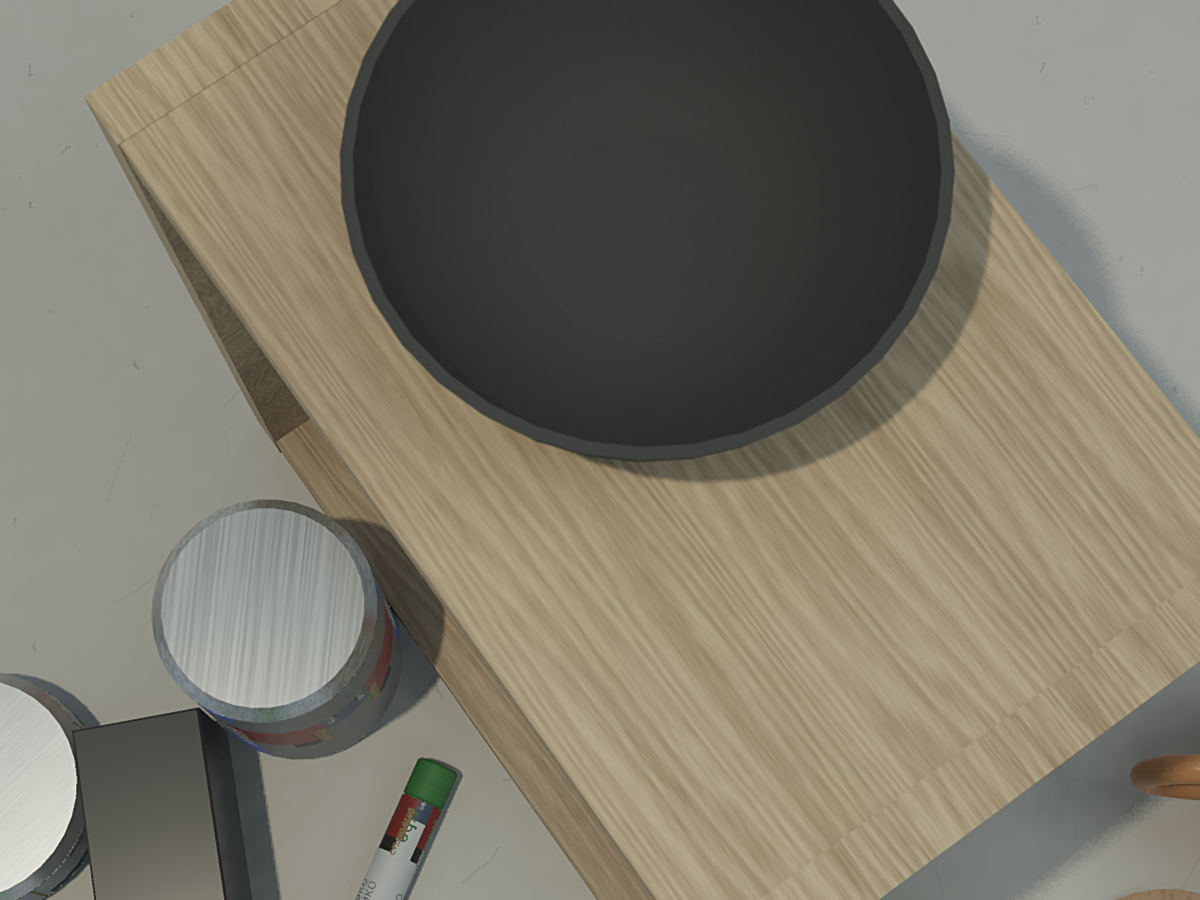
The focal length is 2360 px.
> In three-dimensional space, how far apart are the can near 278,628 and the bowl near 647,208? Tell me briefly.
Around 24.7 centimetres.
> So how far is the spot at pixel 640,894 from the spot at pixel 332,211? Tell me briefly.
Just about 34.2 centimetres.
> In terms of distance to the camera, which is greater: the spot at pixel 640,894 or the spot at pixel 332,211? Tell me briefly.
The farther one is the spot at pixel 640,894.
